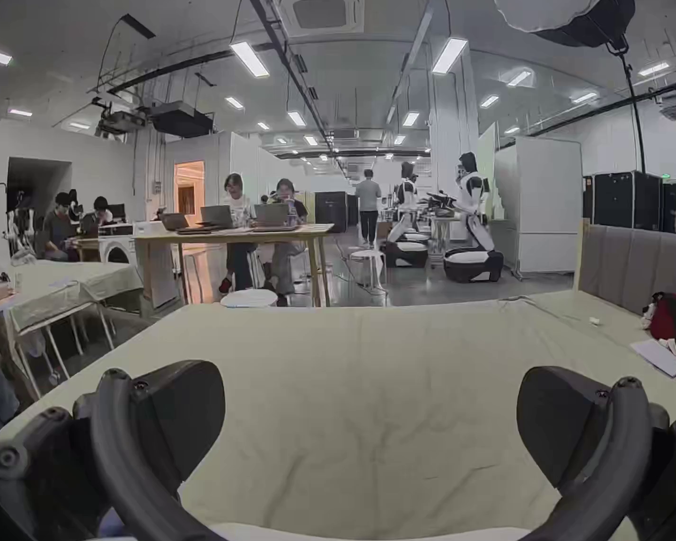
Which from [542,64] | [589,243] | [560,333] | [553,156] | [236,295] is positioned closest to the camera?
[560,333]

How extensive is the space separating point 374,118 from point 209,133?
5287mm

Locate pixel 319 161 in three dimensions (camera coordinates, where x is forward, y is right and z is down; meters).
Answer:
(8.288, -0.661, -3.531)

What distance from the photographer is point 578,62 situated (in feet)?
11.671

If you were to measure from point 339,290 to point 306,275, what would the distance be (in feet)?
2.150

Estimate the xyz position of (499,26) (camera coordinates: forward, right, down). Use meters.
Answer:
(3.361, 3.334, -5.192)

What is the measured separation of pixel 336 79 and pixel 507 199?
6.465 metres

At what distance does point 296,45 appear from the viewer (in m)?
5.052

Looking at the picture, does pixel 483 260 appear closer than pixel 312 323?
No

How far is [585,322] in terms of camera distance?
0.708 m

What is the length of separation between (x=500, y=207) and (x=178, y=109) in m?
6.748

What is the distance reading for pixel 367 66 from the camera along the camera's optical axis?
19.465 ft

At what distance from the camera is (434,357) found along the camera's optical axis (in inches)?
28.51

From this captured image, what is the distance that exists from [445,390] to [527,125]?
10.111 metres

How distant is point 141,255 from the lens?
2.034 meters

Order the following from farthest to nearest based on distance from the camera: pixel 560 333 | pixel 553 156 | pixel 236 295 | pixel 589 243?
pixel 553 156 → pixel 236 295 → pixel 589 243 → pixel 560 333

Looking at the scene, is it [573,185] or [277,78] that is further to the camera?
[277,78]

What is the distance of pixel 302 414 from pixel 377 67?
801.9cm

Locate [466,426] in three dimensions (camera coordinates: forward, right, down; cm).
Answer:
(44.9, 24.4, 32.4)

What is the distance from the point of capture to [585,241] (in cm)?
95.6

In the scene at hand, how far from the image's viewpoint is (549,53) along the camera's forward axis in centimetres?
371.8

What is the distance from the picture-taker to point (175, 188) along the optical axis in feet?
21.831
